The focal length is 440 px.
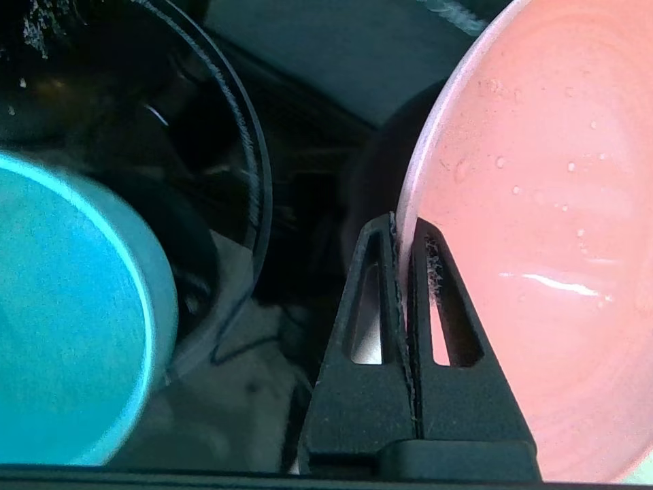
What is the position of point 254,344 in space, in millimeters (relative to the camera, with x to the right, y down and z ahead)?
(-32, 45, 199)

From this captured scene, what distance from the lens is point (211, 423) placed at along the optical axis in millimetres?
200

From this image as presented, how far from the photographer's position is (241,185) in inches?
7.67

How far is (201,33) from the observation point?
0.184 metres

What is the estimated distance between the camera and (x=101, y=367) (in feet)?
0.623

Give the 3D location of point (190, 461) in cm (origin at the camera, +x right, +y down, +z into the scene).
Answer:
(-6.2, 9.9, 20.2)

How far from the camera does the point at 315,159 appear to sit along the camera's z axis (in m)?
0.195

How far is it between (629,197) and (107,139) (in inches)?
9.16

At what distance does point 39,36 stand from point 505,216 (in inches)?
7.81

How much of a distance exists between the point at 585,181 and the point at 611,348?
0.279ft

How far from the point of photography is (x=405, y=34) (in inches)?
7.34

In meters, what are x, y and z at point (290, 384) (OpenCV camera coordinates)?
(-0.016, 0.064, 0.202)

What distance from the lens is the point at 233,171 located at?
7.64 inches

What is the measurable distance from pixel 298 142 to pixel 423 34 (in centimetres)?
7.1

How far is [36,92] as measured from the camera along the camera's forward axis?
7.16 inches

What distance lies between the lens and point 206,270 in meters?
0.195

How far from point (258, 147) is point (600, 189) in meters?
0.154

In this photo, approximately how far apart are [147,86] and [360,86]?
3.50 inches
